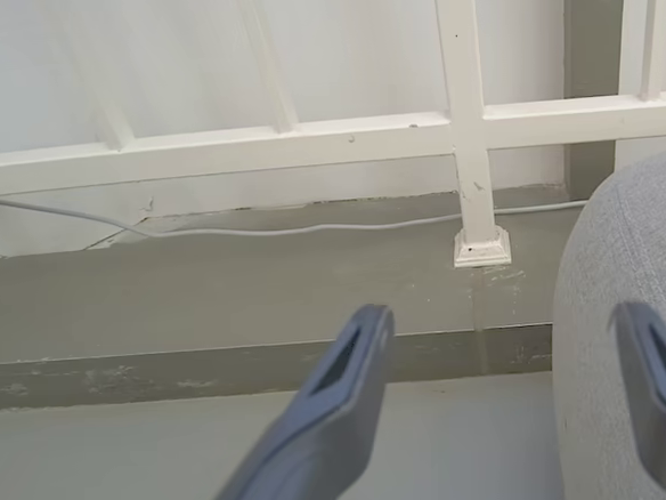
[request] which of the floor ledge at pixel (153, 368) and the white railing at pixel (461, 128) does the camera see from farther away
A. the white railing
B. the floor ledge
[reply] B
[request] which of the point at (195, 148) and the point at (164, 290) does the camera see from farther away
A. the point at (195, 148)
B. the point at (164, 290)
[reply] B
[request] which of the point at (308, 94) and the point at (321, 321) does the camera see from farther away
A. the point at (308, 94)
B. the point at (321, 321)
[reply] A
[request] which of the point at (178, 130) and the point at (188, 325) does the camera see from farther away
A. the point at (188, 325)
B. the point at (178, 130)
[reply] B
